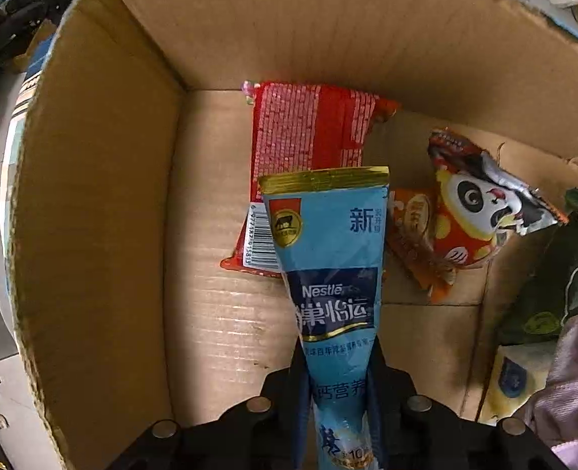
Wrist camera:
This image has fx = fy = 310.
Who's farther from the camera here, the red packet at x=311, y=132 or the open cardboard box at x=94, y=223?
The red packet
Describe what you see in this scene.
A black gripper is holding a blue Nestle packet over an open cardboard box. Inside the box are a red packet, a colorful orange, white and black wrapper, and some dark green and greyish packets along the right side.
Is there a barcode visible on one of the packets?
Yes, there is.
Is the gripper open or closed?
Closed around a packet.
does the surface at x=437, y=50 exceed 2 inches in distance from the camera
Yes or no?
Yes
